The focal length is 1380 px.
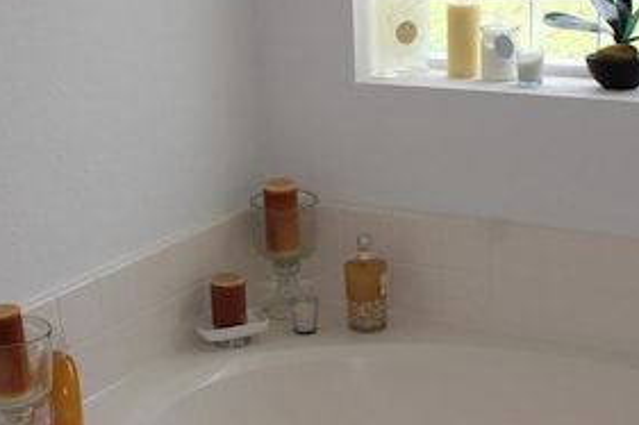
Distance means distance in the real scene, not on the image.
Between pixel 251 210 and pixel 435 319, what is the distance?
0.45 m

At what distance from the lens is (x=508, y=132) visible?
8.84 feet

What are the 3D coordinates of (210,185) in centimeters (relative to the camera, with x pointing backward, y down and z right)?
(-286, -6, -23)

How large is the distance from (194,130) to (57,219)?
427 mm

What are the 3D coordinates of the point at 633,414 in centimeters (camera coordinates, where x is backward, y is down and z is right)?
(-258, 38, 59)

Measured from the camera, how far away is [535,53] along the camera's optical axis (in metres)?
2.72

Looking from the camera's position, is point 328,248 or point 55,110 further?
point 328,248

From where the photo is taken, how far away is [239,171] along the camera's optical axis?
2.95 meters

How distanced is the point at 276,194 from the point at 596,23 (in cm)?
71

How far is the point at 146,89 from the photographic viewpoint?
266cm

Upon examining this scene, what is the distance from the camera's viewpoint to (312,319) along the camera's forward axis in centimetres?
284

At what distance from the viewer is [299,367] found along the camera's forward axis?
2748 millimetres

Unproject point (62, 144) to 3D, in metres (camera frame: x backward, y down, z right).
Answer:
(-2.47, -0.12, -0.46)

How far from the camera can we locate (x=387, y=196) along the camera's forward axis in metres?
2.87

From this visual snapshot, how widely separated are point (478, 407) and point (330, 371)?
302 mm

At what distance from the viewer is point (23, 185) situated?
7.86 feet

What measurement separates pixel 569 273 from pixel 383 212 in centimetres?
41

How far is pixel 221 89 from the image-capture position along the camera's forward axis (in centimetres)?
286

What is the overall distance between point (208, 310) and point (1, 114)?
695mm
